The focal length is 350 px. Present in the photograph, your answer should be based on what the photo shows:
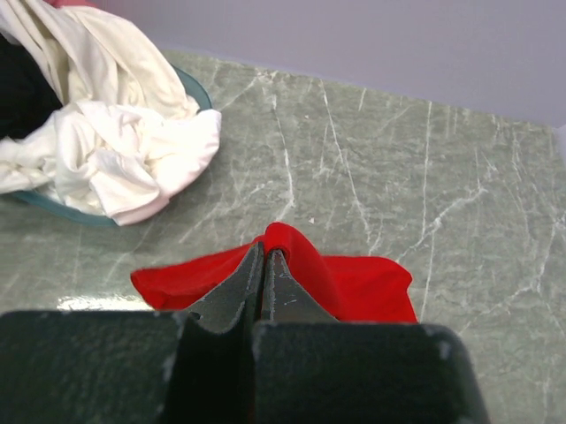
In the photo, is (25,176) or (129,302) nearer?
(25,176)

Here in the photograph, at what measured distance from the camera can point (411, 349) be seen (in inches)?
1.25

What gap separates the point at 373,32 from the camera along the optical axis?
563mm

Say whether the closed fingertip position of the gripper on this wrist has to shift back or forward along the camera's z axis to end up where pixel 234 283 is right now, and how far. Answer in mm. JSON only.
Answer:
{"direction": "back", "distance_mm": 49}

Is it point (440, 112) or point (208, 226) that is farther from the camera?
point (440, 112)

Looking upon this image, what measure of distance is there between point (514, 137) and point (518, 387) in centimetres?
50.3

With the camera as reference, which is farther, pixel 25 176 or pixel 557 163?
pixel 557 163

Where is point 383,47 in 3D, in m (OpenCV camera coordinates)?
(0.175, -0.287, 0.591)

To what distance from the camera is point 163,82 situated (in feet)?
1.512

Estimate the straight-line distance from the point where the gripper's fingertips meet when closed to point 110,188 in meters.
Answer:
0.278

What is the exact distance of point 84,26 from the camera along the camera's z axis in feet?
1.395

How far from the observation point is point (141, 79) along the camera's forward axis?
1.509 feet

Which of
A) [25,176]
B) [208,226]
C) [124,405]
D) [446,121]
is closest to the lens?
[124,405]

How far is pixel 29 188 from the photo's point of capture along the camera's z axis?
1.168ft

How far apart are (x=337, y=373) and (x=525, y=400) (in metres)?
0.662

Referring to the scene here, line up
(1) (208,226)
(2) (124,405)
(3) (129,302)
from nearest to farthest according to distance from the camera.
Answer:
(2) (124,405) < (3) (129,302) < (1) (208,226)

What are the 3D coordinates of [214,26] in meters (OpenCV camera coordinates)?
(-0.107, -0.301, 0.549)

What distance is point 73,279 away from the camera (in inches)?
16.31

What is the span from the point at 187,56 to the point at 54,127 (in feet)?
0.942

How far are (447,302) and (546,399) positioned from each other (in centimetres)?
20.6

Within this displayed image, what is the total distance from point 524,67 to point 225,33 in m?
0.549

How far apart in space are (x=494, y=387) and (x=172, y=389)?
626 mm

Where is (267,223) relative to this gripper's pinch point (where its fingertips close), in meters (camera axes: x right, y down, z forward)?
(-0.015, -0.004, 0.361)

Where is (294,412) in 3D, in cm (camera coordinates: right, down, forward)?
(0.1, 1.6, 2.9)

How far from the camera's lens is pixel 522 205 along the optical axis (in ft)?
2.193

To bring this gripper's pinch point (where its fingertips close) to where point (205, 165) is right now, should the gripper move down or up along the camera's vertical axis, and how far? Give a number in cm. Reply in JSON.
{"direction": "up", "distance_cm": 7.7}

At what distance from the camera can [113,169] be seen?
349 millimetres
